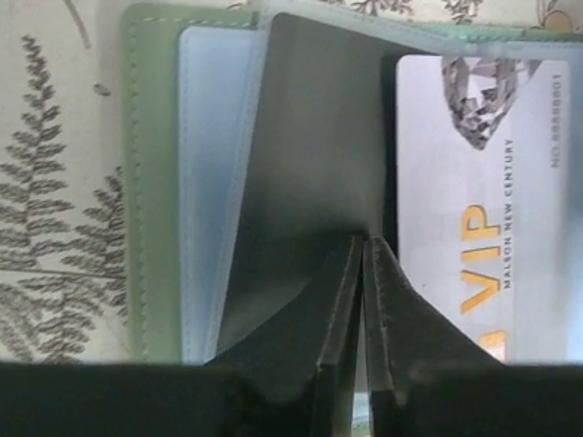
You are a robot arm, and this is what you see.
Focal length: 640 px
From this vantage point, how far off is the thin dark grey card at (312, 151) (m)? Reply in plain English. Relative to the camera, the thin dark grey card at (312, 151) sits at a depth of 0.148 m.
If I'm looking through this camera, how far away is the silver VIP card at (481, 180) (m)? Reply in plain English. In this image, the depth of the silver VIP card at (481, 180) is roughly 0.156 m.
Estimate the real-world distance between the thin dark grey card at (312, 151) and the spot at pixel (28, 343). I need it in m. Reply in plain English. The actual distance between the thin dark grey card at (312, 151) and the spot at pixel (28, 343) is close to 0.073 m.
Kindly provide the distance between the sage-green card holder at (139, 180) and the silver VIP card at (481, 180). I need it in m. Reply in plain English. Measured in 3D, the distance from the sage-green card holder at (139, 180) to the silver VIP card at (481, 180) is 0.082 m.
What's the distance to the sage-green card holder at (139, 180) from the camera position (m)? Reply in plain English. The sage-green card holder at (139, 180) is at a depth of 0.144 m.
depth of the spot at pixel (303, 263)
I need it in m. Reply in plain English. Along the camera's viewing axis, the spot at pixel (303, 263) is 0.150 m out.
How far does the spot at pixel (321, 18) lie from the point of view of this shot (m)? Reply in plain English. Seen from the camera, the spot at pixel (321, 18) lies at a depth of 0.149 m.
